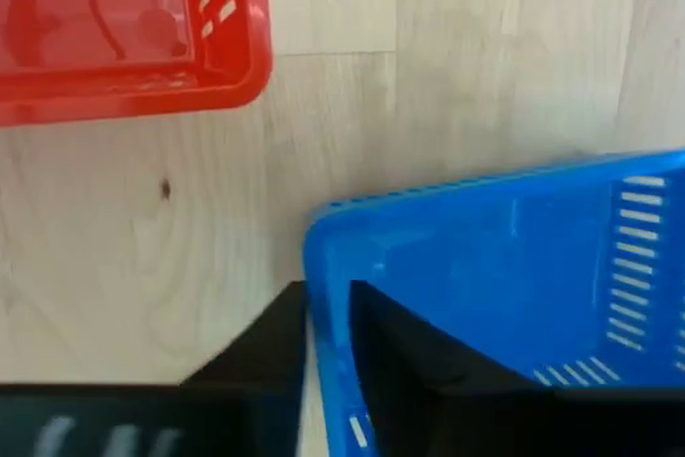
[INFO] the blue basket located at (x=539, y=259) separation from fingertips: 4 inches
